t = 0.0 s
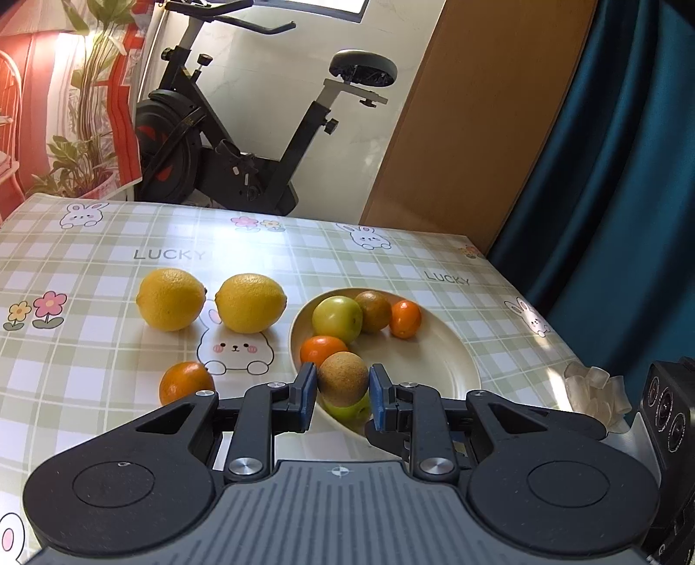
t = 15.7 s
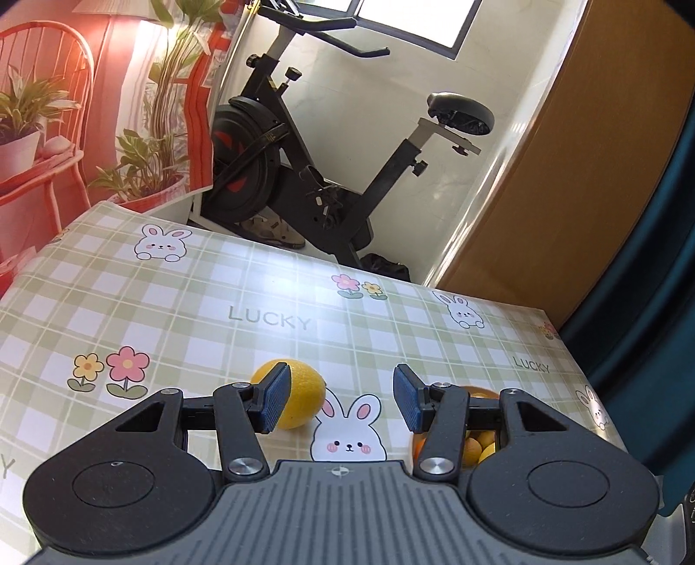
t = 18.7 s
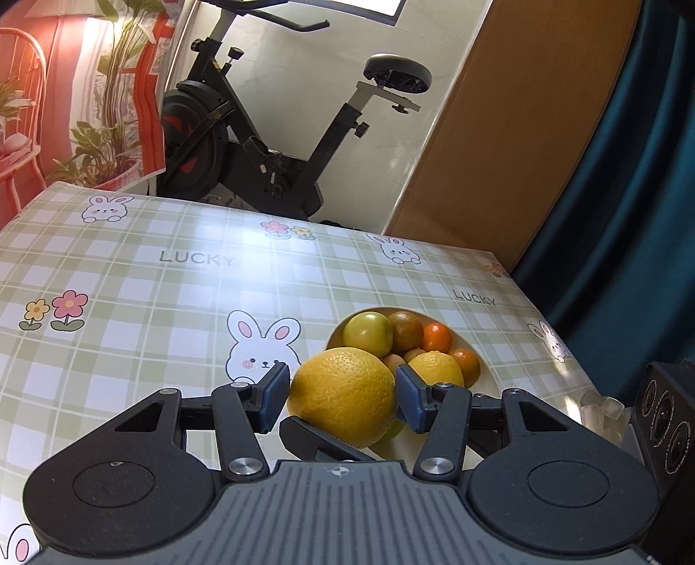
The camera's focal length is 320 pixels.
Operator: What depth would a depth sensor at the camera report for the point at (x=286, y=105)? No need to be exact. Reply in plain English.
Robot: The camera depth at the point at (x=286, y=105) is 1.15 m.
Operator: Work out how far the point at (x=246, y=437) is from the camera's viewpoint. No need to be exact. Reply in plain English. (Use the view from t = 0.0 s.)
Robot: From where the picture was taken, the point at (x=246, y=437) is about 0.07 m away.
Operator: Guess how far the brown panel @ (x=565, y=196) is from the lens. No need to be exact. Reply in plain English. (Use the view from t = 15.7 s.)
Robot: From the lens, the brown panel @ (x=565, y=196) is about 0.50 m away.
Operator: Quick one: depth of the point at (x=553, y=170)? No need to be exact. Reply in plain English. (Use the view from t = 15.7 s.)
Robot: The point at (x=553, y=170) lies at roughly 0.49 m from the camera.
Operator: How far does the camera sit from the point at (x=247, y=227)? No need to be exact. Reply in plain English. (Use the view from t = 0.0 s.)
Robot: Seen from the camera, the point at (x=247, y=227) lies at a depth of 0.44 m.
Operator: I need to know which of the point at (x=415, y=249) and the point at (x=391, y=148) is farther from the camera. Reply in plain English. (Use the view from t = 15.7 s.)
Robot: Comparing the point at (x=391, y=148) and the point at (x=415, y=249), the more distant object is the point at (x=415, y=249).
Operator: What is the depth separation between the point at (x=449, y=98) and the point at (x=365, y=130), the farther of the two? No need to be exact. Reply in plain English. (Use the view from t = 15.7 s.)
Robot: From the camera, the point at (x=365, y=130) is more distant than the point at (x=449, y=98) by 0.50 m.
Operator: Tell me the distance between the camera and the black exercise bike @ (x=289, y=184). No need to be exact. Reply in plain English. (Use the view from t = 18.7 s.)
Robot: The black exercise bike @ (x=289, y=184) is at a depth of 1.04 m.
